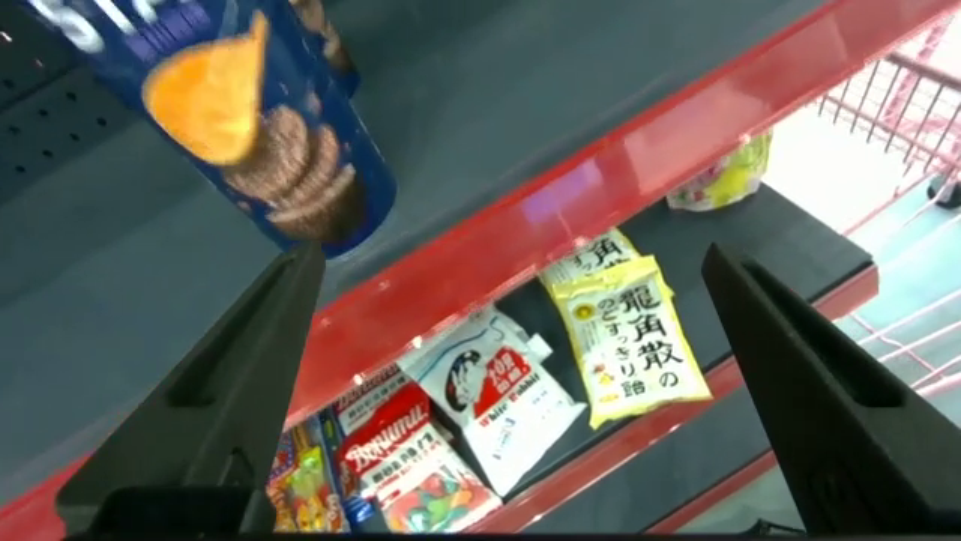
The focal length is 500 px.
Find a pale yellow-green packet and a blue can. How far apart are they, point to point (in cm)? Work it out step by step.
Pale yellow-green packet: pixel (638, 367), depth ≈ 55.9 cm
Blue can: pixel (215, 65), depth ≈ 15.3 cm
Difference across the image ≈ 30.8 cm
Depth difference = 55.9 - 15.3 = 40.6 cm
Distance = √(difference across the image² + depth difference²) = √(30.8² + 40.6²) = 51.0 cm
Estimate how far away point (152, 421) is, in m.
0.08
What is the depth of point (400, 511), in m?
0.56
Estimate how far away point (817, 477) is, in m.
0.09
